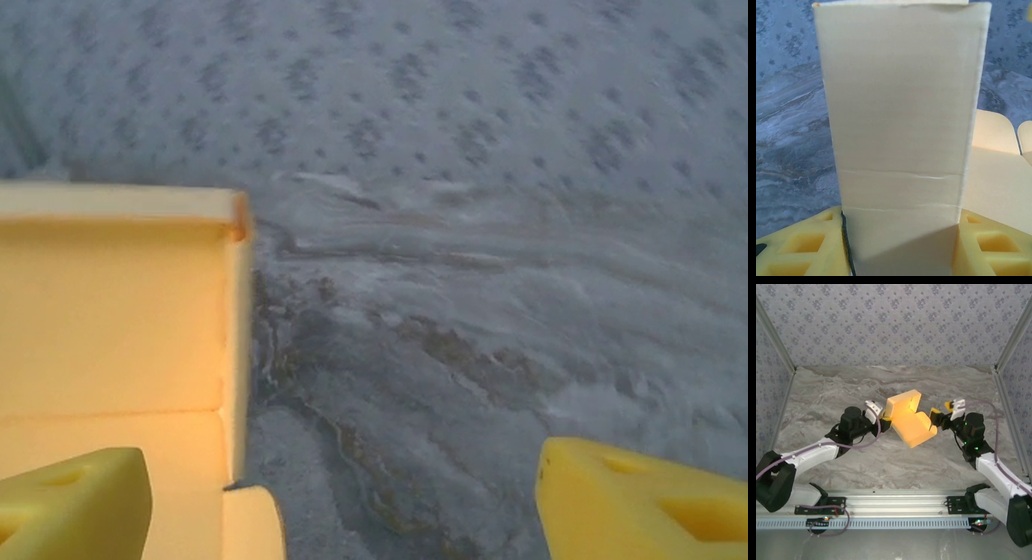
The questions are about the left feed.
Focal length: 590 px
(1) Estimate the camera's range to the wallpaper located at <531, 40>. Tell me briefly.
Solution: Roughly 474 millimetres from the viewpoint.
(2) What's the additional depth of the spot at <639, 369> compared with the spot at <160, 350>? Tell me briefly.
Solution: About 150 millimetres.
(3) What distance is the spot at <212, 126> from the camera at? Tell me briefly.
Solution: Roughly 670 millimetres.
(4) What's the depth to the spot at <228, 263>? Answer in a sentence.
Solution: It's roughly 190 millimetres from the lens.
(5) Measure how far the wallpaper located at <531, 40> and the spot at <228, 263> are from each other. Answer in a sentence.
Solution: They're about 385 millimetres apart.
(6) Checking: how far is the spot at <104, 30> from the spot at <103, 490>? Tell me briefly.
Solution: Roughly 703 millimetres.
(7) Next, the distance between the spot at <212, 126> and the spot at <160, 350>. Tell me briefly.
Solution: Approximately 512 millimetres.
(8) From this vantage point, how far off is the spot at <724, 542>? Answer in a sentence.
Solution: It's 65 millimetres away.
